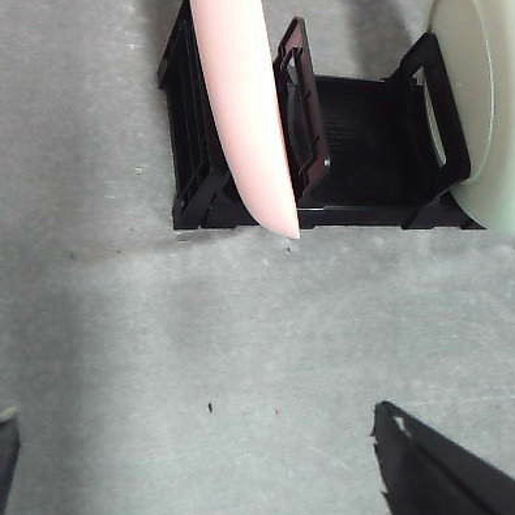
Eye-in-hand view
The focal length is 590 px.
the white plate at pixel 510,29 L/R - right
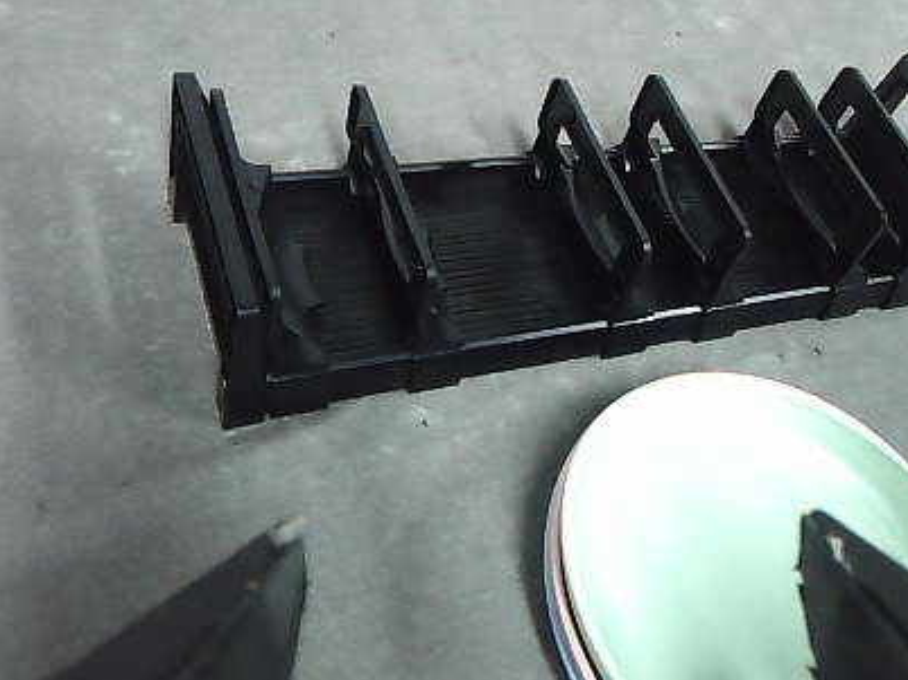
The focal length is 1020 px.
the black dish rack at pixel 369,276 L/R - left
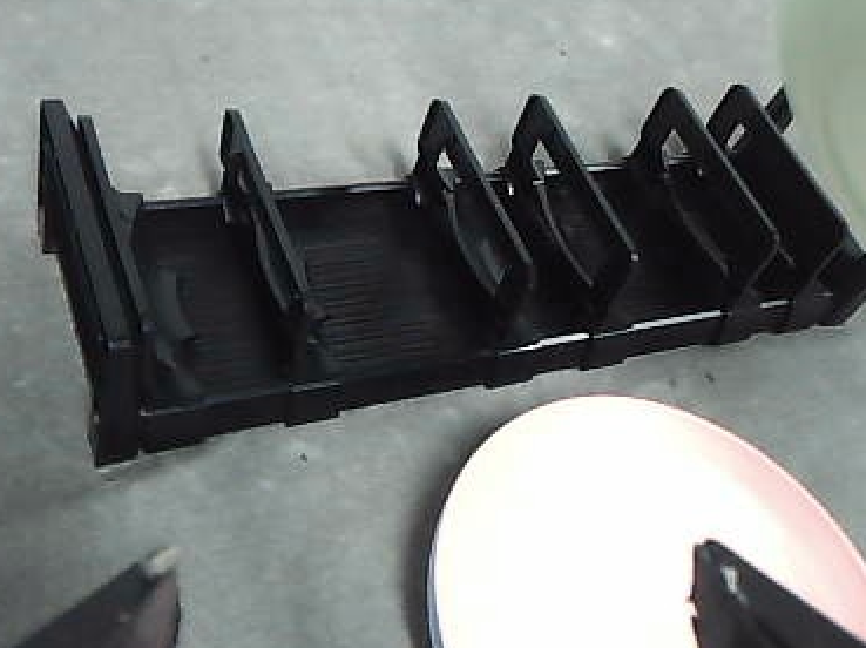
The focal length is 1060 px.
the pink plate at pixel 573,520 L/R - right
